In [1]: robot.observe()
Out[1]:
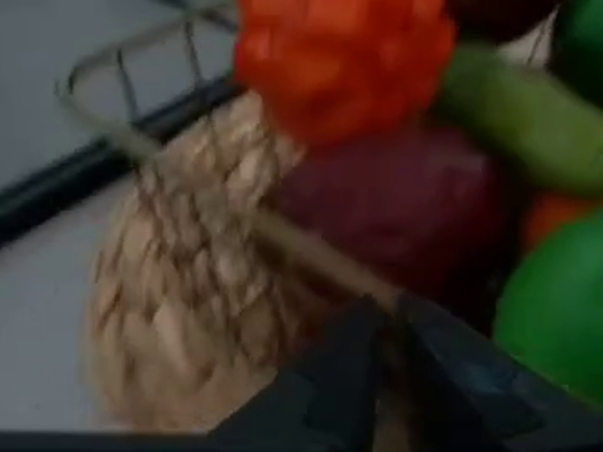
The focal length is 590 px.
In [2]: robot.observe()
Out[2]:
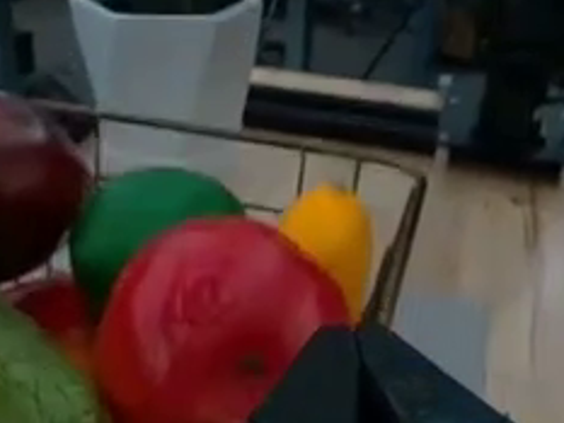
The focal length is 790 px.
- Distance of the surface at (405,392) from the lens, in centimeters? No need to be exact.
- 8 centimeters
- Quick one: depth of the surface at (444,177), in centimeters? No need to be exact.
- 67 centimeters
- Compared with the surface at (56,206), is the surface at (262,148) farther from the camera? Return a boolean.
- True
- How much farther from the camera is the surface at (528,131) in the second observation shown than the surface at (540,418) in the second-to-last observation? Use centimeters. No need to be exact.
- 63 centimeters
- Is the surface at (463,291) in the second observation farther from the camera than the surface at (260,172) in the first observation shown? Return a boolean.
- True
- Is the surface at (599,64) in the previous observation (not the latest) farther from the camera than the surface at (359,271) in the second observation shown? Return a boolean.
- False
